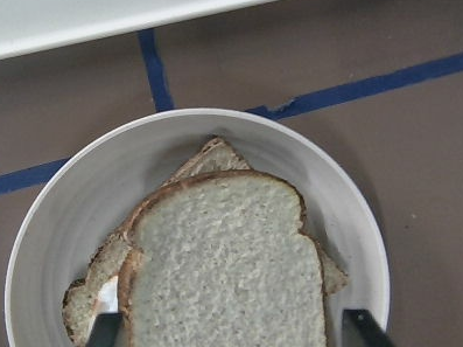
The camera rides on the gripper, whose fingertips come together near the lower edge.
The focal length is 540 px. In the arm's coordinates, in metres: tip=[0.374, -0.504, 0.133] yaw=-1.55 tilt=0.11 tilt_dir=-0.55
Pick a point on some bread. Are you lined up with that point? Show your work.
Bread: at (221, 280)
Going straight down, the gripper lands at: (204, 257)
Error right in the picture ~ 0.008 m
Error up in the picture ~ -0.012 m
Picture right, in the arm's axes = (cos(yaw), sin(yaw)) = (cos(-1.55), sin(-1.55)) = (0.021, -1.000)
Picture up, in the arm's axes = (-sin(yaw), cos(yaw)) = (1.000, 0.021)
Move = error right * picture right + error up * picture up = 0.008 * (0.021, -1.000) + (-0.012) * (1.000, 0.021) = (-0.012, -0.008) m
Goal = tip + move = (0.374, -0.504) + (-0.012, -0.008) = (0.362, -0.512) m
Length of the move = sqrt((-0.012)**2 + (-0.008)**2) = 0.014 m
Lined up (within 0.02 m)? 0.014 < 0.02, so yes
